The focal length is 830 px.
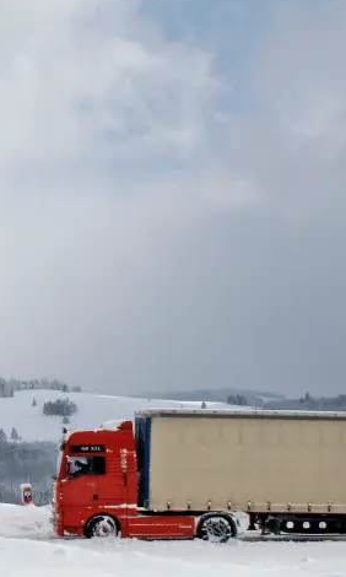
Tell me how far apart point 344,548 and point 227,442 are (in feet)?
13.4

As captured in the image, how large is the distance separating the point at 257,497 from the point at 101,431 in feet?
15.2

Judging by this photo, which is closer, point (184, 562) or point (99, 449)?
point (184, 562)

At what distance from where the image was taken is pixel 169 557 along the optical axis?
18496 mm

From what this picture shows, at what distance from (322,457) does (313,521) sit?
5.73 feet

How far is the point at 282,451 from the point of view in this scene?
76.0 ft

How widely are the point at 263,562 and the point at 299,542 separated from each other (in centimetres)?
595

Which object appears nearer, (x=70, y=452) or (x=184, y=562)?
(x=184, y=562)

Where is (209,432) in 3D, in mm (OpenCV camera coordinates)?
(998, 3979, 23031)

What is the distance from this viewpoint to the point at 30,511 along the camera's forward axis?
1156 inches

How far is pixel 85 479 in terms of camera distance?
22350 mm

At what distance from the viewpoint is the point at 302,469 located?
2318 centimetres

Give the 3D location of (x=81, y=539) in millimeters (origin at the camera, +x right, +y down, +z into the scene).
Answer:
(-2453, 6739, 22476)

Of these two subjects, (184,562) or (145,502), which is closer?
(184,562)

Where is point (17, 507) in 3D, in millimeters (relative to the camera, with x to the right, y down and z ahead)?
(-5722, 8078, 30875)

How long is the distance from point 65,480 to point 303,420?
6.79 metres

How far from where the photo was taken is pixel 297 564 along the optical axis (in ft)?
56.1

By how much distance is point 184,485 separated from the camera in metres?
22.7

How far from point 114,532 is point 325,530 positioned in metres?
5.80

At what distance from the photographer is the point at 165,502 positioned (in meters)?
22.5

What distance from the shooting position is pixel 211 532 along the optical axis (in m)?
22.5
